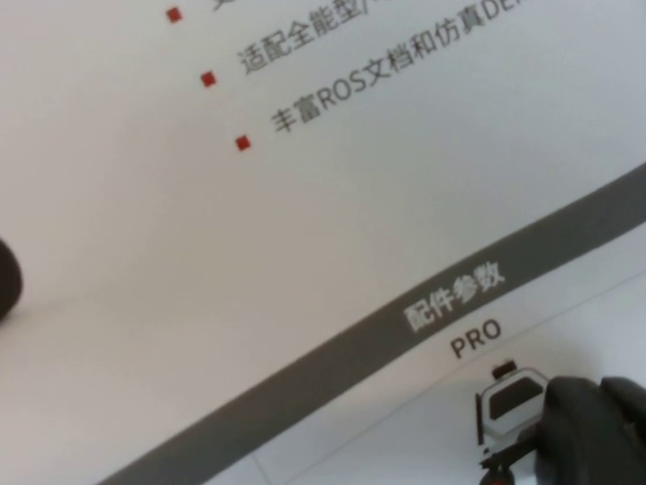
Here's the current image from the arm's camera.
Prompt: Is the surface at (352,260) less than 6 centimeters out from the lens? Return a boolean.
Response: False

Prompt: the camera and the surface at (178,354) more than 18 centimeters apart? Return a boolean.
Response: False

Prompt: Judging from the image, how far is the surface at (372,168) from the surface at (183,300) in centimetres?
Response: Straight line: 4.2 centimeters.

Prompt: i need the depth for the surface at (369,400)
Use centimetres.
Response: Its depth is about 12.9 centimeters.

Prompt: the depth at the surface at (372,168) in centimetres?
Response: The camera is 12.8 centimeters from the surface at (372,168).

